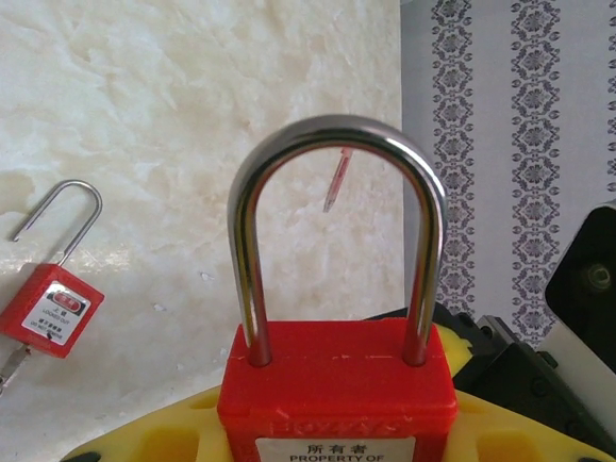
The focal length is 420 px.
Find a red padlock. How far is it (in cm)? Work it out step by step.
Position in the image: (336, 417)
Edges: (242, 312), (432, 312)
Span in the image = 432 − 242 = 190 px
True span ≈ 3.0 cm
Depth = focal length × true span / span in the image = 420 × 3.0 / 190 = 6.6 cm
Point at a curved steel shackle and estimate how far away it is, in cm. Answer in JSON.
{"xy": [27, 224], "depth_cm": 24.8}
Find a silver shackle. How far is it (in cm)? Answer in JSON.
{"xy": [322, 132], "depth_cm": 4.9}
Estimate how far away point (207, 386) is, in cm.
37.0
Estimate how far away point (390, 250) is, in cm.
68.8
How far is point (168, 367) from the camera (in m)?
0.336
